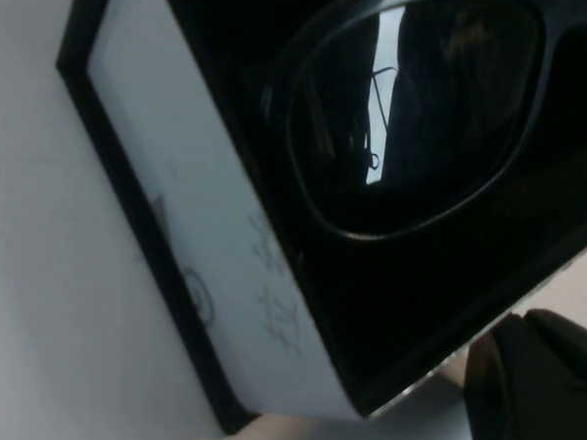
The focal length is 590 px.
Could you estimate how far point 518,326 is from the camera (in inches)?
4.09

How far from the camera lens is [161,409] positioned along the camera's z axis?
9.2 centimetres

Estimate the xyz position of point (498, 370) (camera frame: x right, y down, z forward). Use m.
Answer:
(0.031, 0.023, 0.091)

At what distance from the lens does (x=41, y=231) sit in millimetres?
91

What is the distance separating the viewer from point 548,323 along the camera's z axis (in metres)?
0.10

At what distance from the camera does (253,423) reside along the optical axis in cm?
9.7

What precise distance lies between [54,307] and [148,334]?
14mm

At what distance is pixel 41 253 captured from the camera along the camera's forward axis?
90 mm

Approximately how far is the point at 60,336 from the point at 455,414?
7.3cm

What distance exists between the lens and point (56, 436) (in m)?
0.09

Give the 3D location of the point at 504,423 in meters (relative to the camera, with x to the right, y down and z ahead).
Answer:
(0.028, 0.027, 0.079)

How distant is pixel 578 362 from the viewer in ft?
0.30

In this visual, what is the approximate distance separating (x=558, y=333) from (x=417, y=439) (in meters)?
0.03

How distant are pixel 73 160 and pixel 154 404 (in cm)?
4.0

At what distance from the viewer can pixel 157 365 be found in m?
0.09

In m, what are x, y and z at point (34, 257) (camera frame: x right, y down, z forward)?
(-0.039, 0.006, 0.089)
